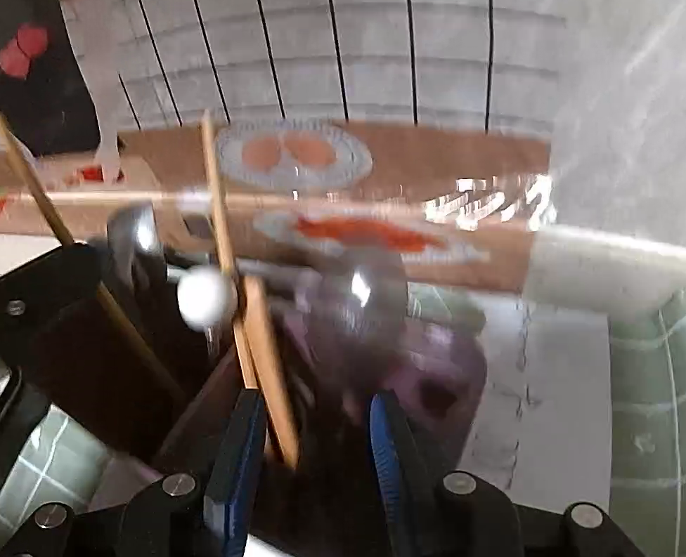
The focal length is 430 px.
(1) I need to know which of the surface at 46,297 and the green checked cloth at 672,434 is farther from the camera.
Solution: the green checked cloth at 672,434
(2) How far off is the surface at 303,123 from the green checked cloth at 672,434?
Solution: 301 mm
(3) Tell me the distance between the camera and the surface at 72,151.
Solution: 326 mm
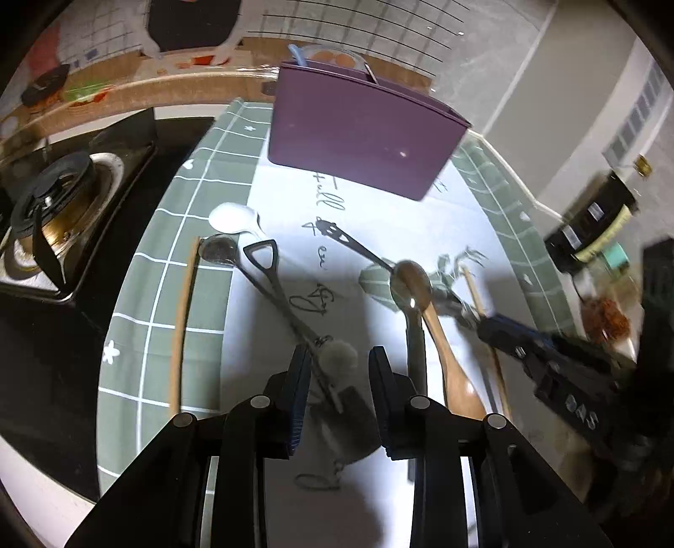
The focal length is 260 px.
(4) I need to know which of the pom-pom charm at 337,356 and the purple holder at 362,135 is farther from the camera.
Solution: the purple holder
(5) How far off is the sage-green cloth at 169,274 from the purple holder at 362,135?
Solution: 201 mm
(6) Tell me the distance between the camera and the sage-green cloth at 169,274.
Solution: 149 mm
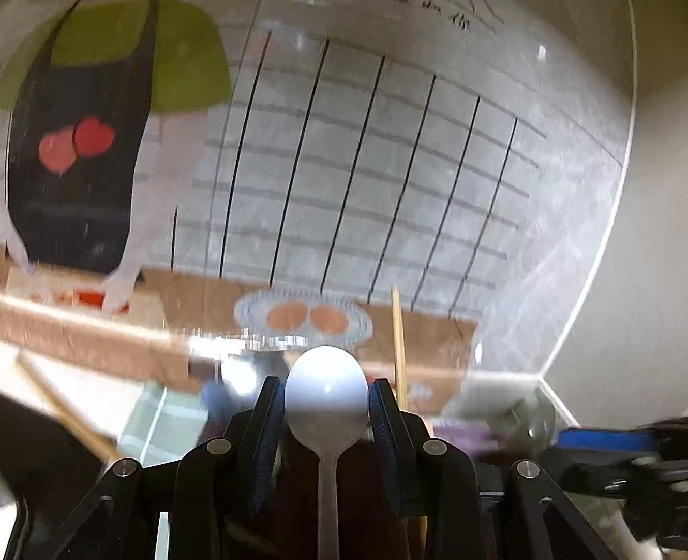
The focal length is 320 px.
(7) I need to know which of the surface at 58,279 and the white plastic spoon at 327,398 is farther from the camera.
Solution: the surface at 58,279
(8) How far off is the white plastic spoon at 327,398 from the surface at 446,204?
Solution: 185 mm
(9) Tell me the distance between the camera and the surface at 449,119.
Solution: 213 mm
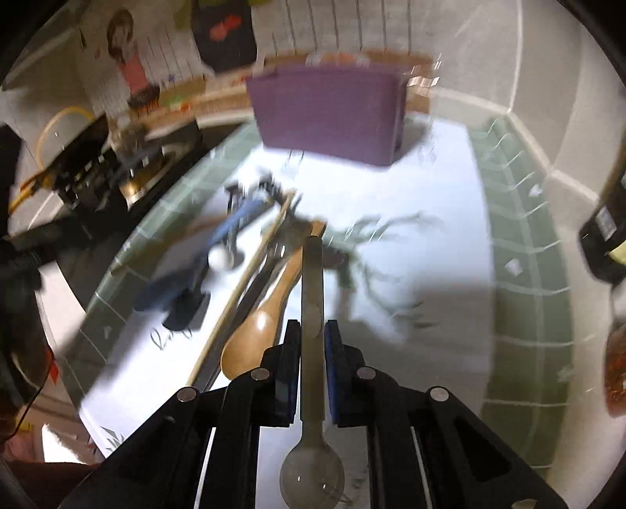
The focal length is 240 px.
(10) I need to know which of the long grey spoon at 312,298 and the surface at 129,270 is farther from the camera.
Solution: the surface at 129,270
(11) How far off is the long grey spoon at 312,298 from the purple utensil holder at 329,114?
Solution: 201 mm
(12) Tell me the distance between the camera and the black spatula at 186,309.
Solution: 182 mm
